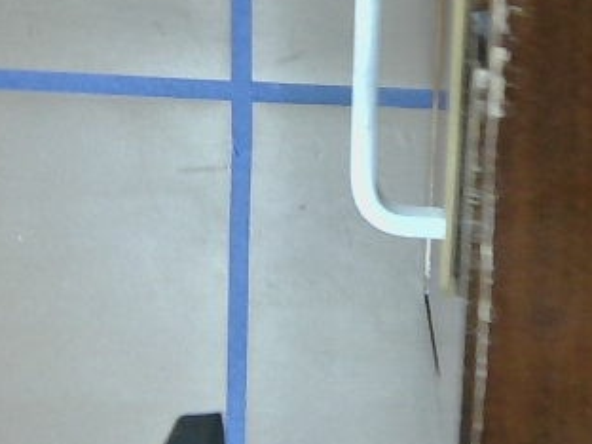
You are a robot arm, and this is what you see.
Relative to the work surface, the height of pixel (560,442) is 0 inches.
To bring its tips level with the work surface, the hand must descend 3 inches.
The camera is 9 inches above the work surface.
